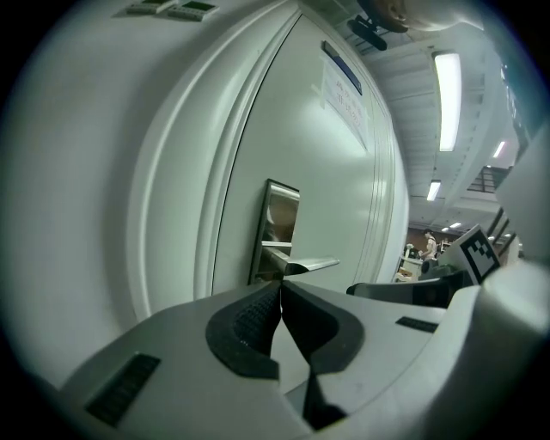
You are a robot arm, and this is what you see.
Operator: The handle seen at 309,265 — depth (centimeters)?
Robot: ~19.0 centimeters
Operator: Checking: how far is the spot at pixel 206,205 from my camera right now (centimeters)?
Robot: ~15.8 centimeters
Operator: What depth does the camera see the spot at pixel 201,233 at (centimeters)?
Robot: ~15.8 centimeters
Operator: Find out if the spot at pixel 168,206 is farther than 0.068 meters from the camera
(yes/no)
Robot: Yes
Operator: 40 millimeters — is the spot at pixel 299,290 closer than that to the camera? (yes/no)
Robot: No
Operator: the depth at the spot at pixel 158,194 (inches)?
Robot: ~4.3 inches
